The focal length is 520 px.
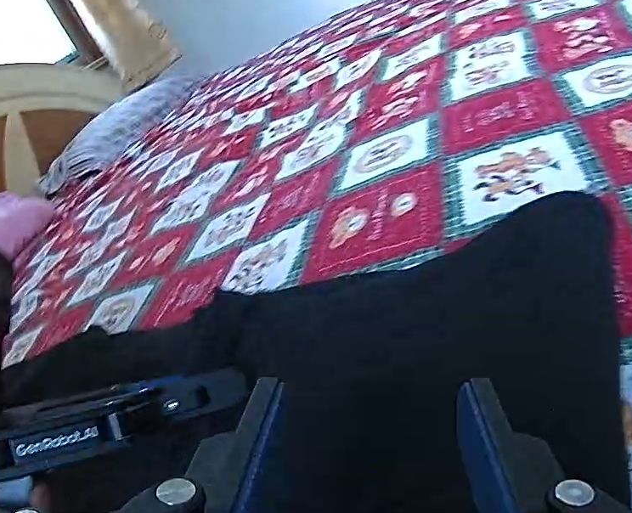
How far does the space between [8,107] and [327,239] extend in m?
1.549

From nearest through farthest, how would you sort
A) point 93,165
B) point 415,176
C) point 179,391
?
point 179,391, point 415,176, point 93,165

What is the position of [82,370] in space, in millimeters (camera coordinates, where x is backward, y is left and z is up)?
(-363, 179, -86)

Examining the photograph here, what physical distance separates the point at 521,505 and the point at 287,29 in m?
2.621

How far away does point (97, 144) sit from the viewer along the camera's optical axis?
4.519 ft

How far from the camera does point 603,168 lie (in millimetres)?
248

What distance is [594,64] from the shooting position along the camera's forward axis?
1.171ft

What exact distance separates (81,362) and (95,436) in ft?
0.728

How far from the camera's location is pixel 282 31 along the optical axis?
2.431m

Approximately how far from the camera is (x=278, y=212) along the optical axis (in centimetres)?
45.1

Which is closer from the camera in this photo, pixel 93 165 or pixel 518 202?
pixel 518 202

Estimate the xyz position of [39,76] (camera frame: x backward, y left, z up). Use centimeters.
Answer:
(-155.7, 97.5, 61.7)

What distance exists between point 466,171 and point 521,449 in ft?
0.857

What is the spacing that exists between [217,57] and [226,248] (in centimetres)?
240.5

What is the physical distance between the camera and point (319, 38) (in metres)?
1.130

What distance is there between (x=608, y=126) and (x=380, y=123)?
0.790 ft

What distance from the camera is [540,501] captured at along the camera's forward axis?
0.070m

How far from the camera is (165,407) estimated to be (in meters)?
0.214

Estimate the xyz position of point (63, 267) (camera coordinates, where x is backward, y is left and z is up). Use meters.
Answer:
(-0.716, 0.379, -0.017)

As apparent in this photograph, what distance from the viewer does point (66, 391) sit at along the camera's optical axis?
0.357 meters

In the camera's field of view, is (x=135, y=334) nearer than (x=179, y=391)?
No

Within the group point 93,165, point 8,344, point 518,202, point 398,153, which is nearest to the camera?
point 518,202

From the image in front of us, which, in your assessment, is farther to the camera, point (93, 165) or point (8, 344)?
point (93, 165)
